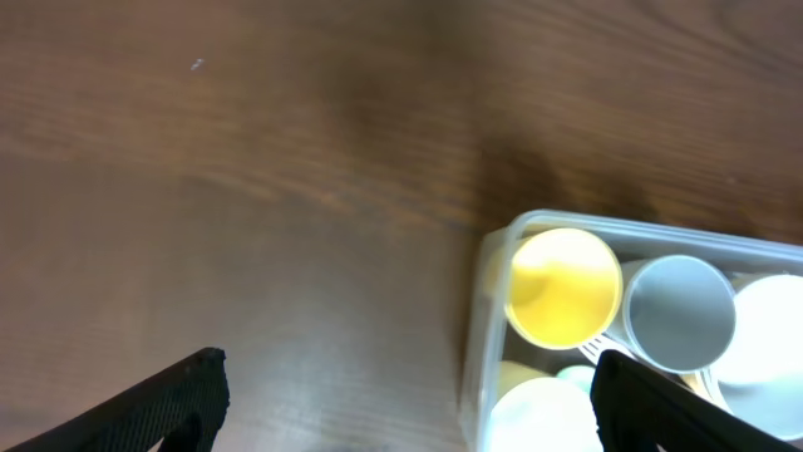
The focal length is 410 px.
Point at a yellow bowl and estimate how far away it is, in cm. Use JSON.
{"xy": [565, 300], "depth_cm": 29.6}
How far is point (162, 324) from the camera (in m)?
0.314
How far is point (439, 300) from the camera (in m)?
0.338
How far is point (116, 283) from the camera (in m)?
0.312
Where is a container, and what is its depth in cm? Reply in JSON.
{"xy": [640, 240], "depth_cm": 27.2}
